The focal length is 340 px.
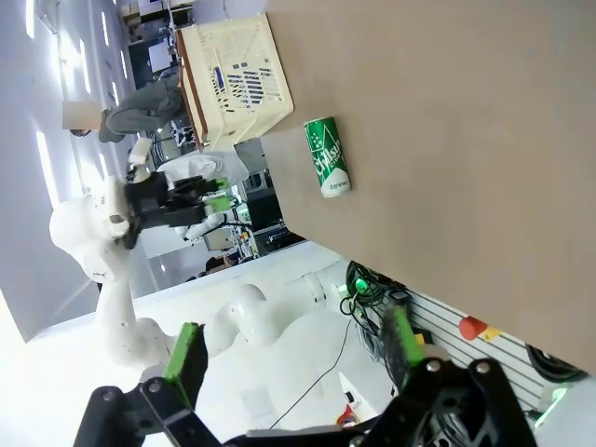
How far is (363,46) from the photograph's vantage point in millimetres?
389

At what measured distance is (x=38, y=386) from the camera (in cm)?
144.5

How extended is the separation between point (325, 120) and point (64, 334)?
188.8 centimetres

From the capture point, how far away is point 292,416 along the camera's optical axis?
1.37 m

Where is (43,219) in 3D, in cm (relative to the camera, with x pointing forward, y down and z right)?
(238.1, -9.4, -227.5)

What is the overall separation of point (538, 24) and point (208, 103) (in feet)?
1.92

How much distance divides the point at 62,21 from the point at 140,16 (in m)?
2.29

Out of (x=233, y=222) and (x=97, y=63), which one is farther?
(x=97, y=63)

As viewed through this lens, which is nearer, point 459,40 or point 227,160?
point 459,40

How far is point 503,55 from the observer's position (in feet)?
0.69

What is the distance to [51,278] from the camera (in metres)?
2.27

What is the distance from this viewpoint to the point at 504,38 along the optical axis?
20.2 centimetres

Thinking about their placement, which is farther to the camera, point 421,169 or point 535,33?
point 421,169

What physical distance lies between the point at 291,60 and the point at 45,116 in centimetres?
352.8

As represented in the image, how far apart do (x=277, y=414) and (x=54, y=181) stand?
3.08 m

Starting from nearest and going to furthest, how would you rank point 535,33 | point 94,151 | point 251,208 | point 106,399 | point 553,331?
point 106,399, point 535,33, point 553,331, point 251,208, point 94,151

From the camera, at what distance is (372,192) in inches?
19.99

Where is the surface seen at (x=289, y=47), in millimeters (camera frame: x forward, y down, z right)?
(609, -369, -17)

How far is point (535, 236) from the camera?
0.24 m

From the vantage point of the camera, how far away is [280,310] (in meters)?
0.94

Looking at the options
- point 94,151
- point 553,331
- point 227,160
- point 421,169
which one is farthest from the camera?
point 94,151

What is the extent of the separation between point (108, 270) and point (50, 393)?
1.76m

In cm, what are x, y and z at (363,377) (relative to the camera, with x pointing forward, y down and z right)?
(112.8, 54.2, 24.2)
